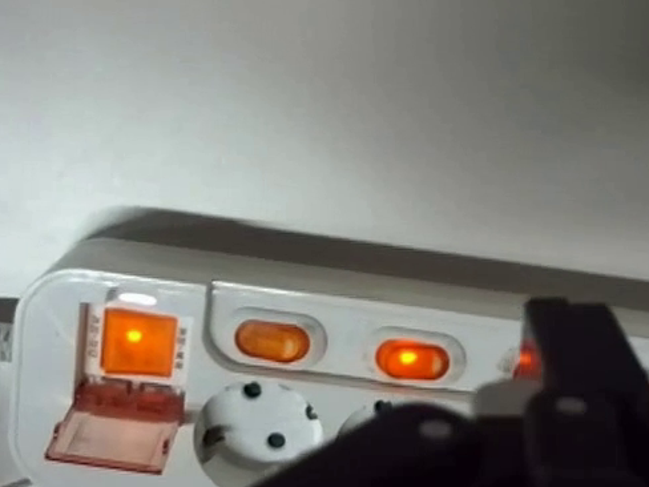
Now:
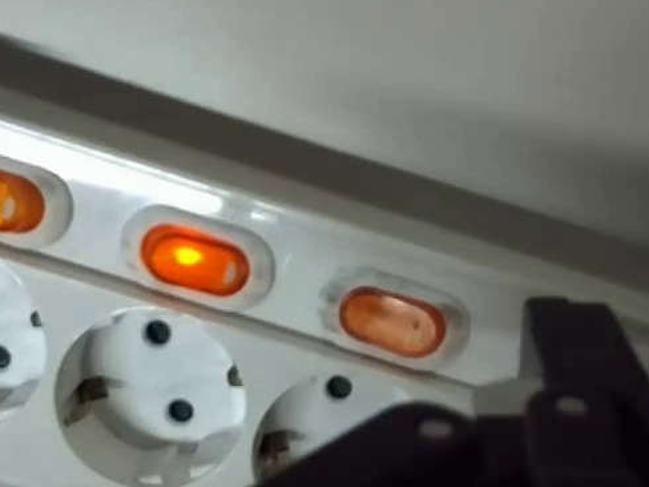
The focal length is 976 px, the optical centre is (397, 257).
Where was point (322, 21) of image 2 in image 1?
[459, 173]
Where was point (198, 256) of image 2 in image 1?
[414, 356]
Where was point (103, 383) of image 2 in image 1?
hidden
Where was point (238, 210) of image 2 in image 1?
[437, 320]
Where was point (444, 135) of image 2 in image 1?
[554, 234]
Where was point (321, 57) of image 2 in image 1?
[461, 197]
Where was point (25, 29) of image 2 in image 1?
[254, 212]
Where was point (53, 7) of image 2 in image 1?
[272, 194]
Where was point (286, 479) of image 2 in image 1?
on the gripper
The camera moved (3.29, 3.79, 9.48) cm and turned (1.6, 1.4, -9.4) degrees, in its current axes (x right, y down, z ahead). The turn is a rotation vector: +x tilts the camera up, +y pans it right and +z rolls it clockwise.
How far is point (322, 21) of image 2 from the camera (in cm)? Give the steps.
Same point in image 1: (459, 173)
Lens distortion: small
Corrected for the turn = (459, 173) rotated by (-1.6, -1.4, 9.4) degrees = (446, 210)
Shift in y = 210 - 21 = 189 px
Pixels from centre = 210 - 257 = -47 px
Depth = (focal length * move down - pixels from centre * move ahead) / shift = (976 * 3.79 - (-47) * 9.48) / 189 = (3699.04 - (-445.56)) / 189 = 4144.6 / 189 = 21.9 cm
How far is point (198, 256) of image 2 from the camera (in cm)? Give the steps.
Same point in image 1: (414, 356)
Lens distortion: small
Corrected for the turn = (414, 356) rotated by (-1.6, -1.4, 9.4) degrees = (372, 383)
Shift in x = 372 - 198 = 174 px
Pixels from centre = 372 - 397 = -25 px
Depth = (focal length * move right - pixels from centre * move ahead) / shift = (976 * 3.29 - (-25) * 9.48) / 174 = (3211.04 - (-237)) / 174 = 3448.04 / 174 = 19.8 cm
